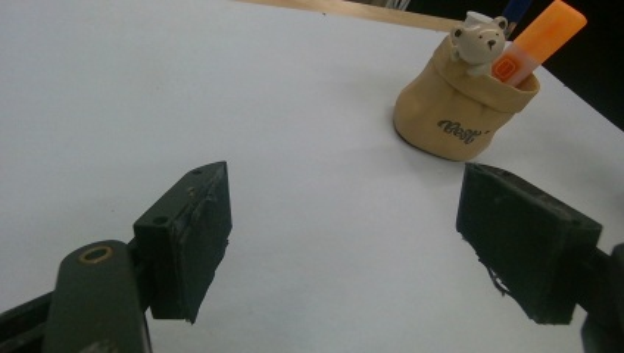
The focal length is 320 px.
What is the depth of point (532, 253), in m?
0.075
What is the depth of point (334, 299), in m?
0.163
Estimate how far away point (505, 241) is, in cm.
8.3
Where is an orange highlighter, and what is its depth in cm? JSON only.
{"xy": [540, 37], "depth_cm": 22.4}
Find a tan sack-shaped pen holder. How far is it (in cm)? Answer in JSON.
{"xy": [459, 111], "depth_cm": 23.3}
